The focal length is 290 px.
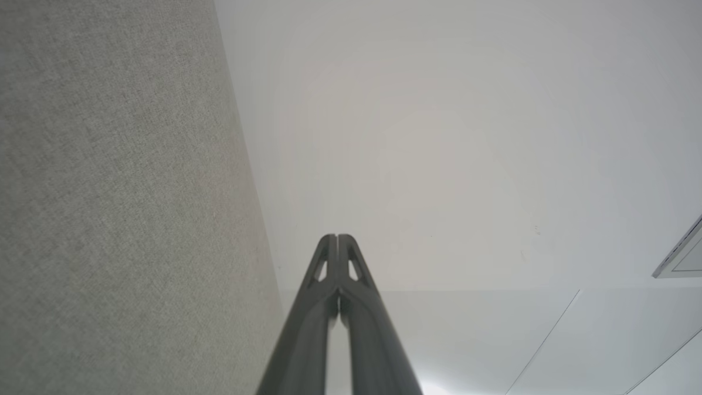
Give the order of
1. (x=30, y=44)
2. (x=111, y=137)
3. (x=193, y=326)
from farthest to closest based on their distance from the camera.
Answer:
(x=193, y=326) → (x=111, y=137) → (x=30, y=44)

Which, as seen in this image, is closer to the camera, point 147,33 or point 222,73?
point 147,33

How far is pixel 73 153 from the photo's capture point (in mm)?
138

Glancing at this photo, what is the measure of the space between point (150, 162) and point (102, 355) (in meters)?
0.121

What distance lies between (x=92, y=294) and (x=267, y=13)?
17.89 inches

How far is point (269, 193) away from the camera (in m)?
0.636

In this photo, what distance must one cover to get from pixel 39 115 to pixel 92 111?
0.096 feet

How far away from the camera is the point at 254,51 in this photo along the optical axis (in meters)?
0.475

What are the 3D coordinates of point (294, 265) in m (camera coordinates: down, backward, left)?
(0.182, -0.764, 0.152)

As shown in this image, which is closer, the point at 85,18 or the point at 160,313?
the point at 85,18

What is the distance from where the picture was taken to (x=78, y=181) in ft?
0.462

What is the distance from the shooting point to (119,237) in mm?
166

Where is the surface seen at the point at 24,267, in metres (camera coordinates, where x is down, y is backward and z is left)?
(0.032, -0.116, 0.145)

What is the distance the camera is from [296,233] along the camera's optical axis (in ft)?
2.288

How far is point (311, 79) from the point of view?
49.6 cm

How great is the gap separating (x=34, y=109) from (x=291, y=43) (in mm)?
412

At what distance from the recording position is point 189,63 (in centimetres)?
24.5

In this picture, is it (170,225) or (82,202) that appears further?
(170,225)

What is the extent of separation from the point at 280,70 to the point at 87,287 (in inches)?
17.25

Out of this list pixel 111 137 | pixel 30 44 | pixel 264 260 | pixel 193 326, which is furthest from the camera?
pixel 264 260

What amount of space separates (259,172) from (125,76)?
1.441 feet

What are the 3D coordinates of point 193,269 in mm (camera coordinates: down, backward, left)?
(61, -237, 133)

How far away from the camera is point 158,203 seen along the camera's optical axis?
199mm
